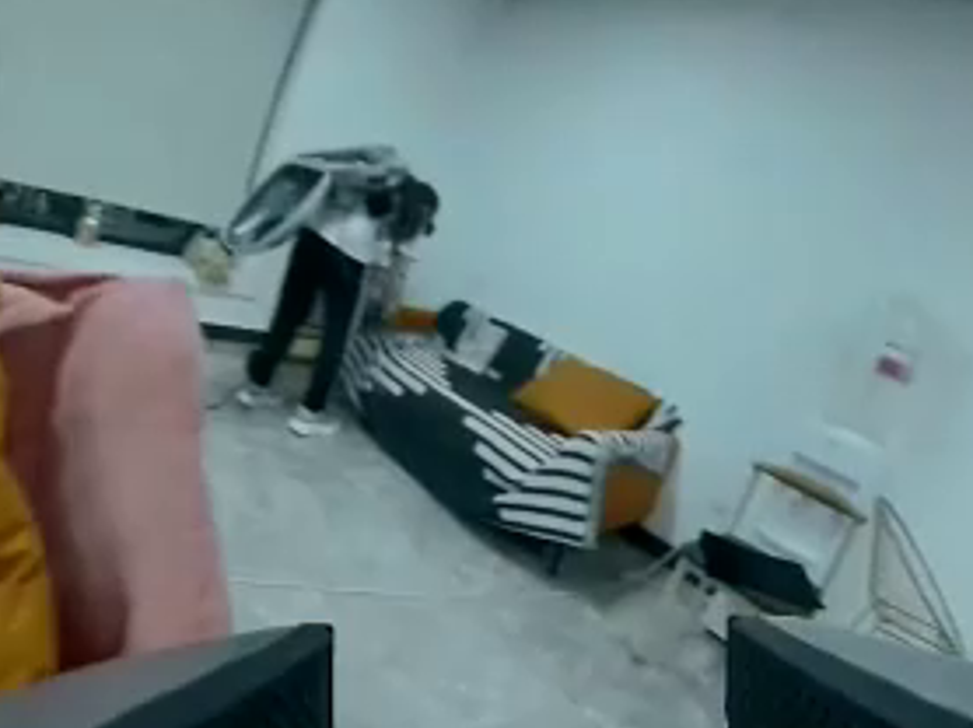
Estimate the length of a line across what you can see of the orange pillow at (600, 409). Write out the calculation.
True size ~ 51.4 cm
Opposite edges: (533, 380), (639, 426)
Size in the image = sqrt((639 - 533)**2 + (426 - 380)**2) = 116 px
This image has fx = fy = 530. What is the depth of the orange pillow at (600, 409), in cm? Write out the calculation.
Depth = focal length * true size / size in the image = 530 * 51.4 / 116 = 234.8 cm
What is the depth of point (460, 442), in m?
2.041
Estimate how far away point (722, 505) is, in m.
2.077
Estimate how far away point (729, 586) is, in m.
1.327
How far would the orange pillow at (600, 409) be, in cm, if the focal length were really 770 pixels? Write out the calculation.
Depth = focal length * true size / size in the image = 770 * 51.4 / 116 = 341.2 cm
